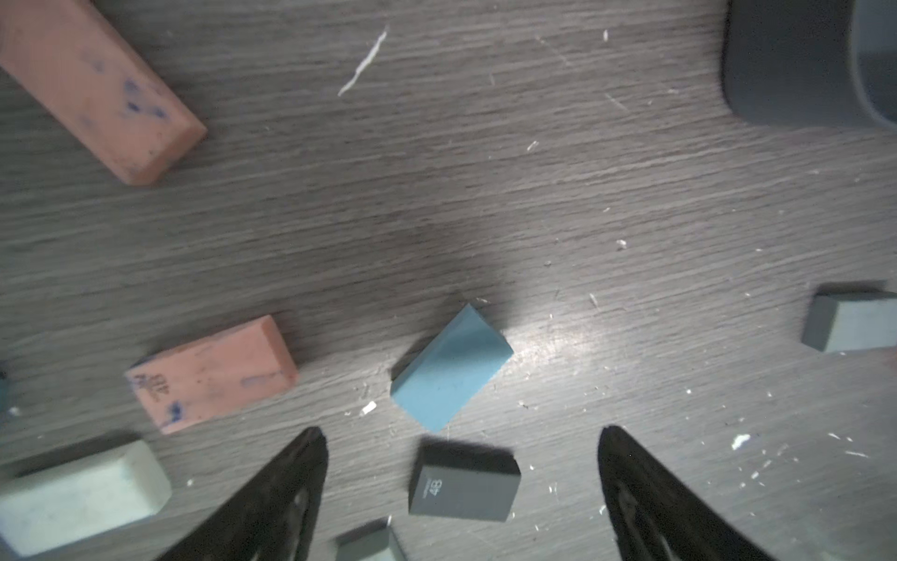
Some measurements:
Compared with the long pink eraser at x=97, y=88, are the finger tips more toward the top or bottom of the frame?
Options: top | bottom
bottom
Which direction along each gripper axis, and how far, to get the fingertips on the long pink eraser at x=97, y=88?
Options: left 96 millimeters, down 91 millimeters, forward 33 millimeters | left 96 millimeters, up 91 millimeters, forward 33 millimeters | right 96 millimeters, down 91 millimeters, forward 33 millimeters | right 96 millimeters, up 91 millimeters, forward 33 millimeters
left 96 millimeters, up 91 millimeters, forward 33 millimeters
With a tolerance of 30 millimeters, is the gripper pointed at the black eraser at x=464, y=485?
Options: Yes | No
No
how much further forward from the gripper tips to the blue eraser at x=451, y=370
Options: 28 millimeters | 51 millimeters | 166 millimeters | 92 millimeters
28 millimeters
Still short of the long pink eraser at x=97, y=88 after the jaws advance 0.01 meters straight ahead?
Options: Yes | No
Yes
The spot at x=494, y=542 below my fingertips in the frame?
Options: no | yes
yes
